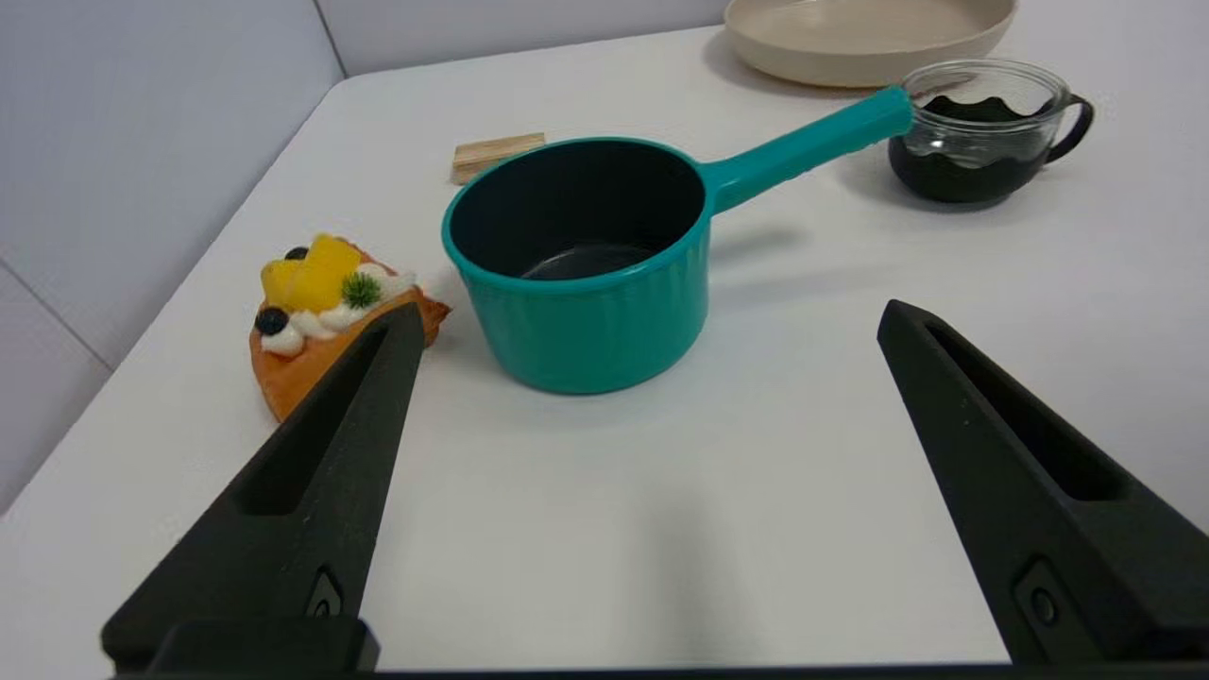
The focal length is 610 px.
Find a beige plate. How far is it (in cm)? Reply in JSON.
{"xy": [875, 55], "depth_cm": 40.0}
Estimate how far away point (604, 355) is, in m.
0.239
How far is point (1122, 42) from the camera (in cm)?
44.0
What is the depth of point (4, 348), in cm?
26.8
